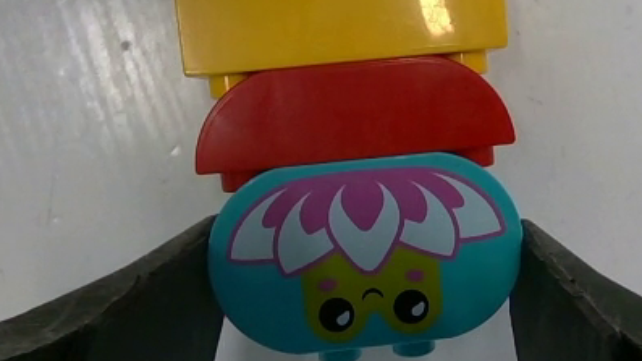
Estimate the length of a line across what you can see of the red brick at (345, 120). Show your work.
Physical size ≈ 5.9 cm
Opposite edges: (199, 136), (503, 104)
Size in the image = sqrt((503 - 199)^2 + (136 - 104)^2) = 306 px
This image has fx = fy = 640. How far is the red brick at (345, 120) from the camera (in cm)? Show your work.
Depth = focal length * physical size / size in the image = 640 * 5.9 / 306 = 12.3 cm
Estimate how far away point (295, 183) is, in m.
0.12
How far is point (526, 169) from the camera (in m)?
0.16
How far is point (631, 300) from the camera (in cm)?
9.4
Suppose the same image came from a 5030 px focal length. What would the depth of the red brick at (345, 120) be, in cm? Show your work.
Depth = focal length * physical size / size in the image = 5030 * 5.9 / 306 = 97.0 cm
